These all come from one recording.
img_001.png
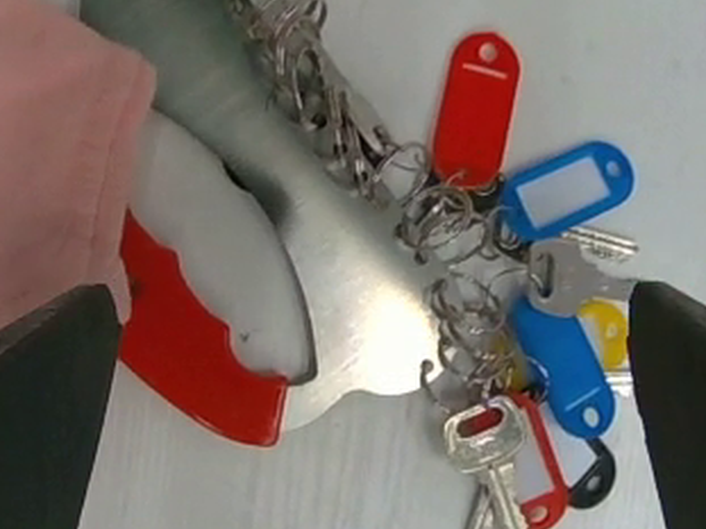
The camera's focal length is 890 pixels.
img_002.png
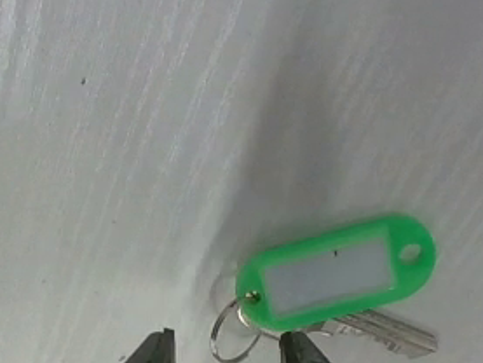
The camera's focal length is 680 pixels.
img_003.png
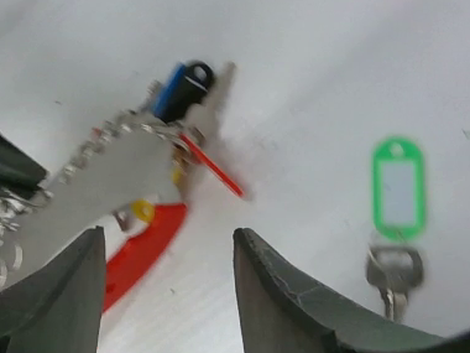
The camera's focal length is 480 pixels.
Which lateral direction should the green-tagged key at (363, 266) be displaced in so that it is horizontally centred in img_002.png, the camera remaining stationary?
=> Left.
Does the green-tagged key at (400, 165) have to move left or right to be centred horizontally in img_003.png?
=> Left.
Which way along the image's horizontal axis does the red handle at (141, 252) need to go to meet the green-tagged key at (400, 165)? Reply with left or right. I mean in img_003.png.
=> Right.
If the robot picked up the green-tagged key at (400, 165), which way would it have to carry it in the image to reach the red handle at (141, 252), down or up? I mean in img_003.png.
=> Down.
